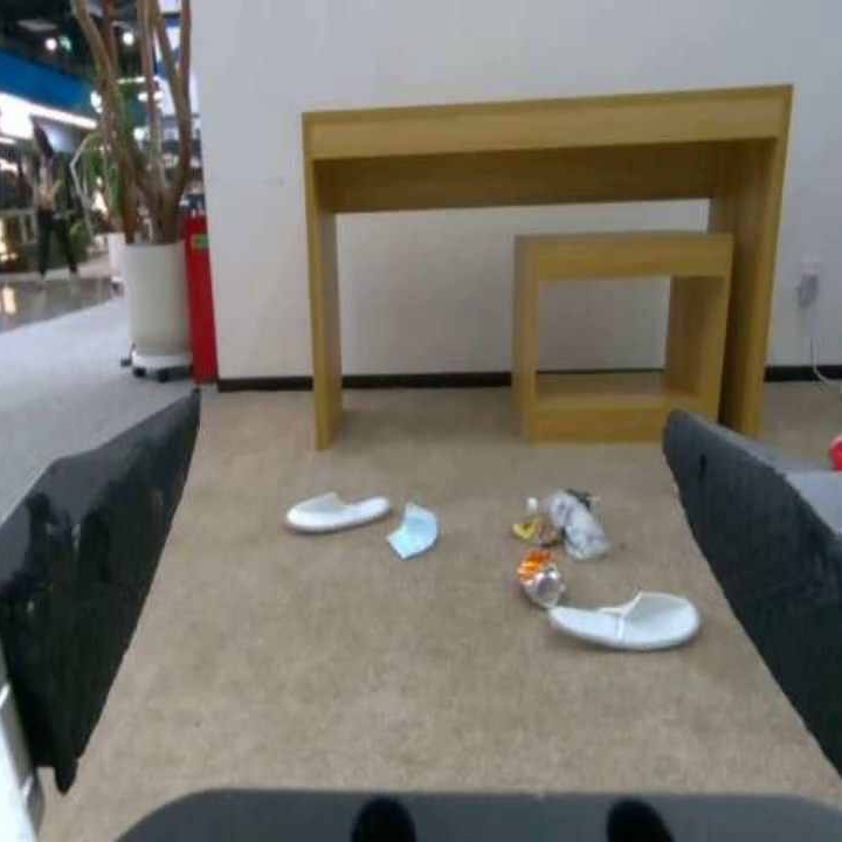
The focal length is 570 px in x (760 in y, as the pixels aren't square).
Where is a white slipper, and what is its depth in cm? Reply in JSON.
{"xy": [656, 621], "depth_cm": 93.6}
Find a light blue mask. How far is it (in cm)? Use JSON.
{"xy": [414, 536], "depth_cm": 123.8}
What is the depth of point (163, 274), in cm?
250.7
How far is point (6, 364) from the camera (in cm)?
312.7
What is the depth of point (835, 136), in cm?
203.0
